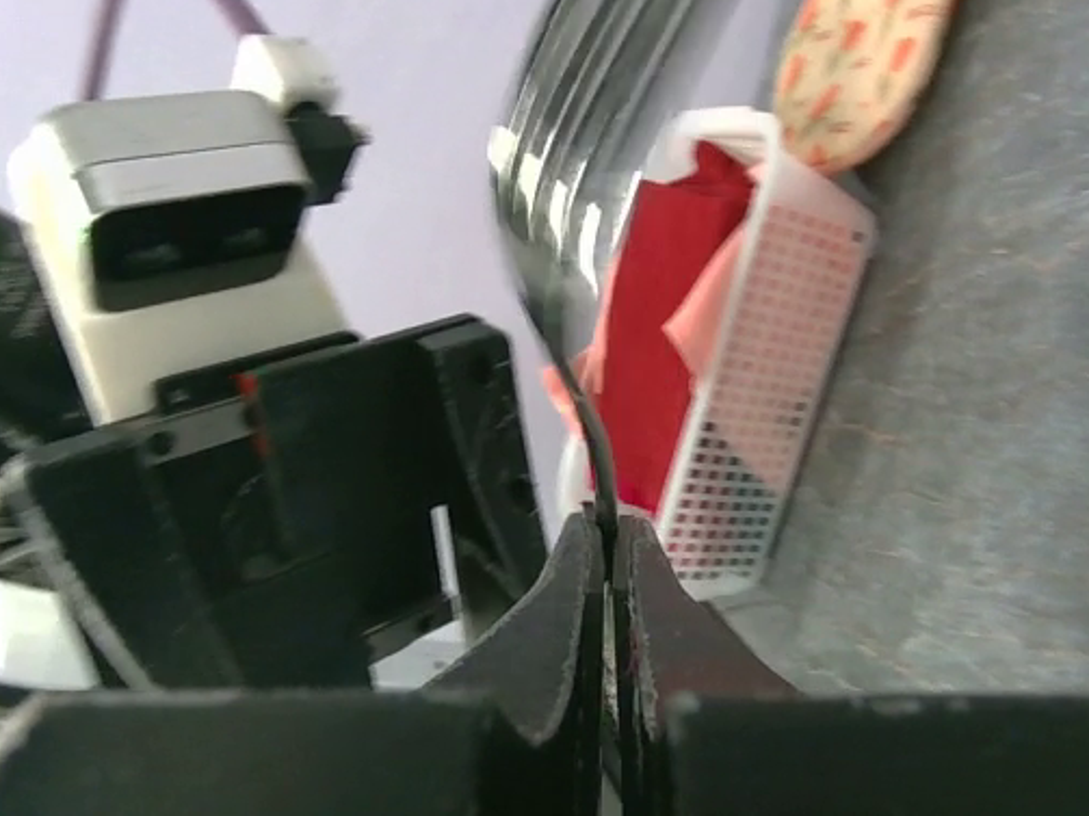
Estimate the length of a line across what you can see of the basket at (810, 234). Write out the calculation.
Physical span ≈ 29.2 cm
Opposite edges: (755, 111), (771, 548)
Apparent span = √((771 - 755)² + (548 - 111)²) = 437 px
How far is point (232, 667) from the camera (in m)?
0.178
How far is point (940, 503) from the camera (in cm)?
44.9
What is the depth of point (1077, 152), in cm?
40.3
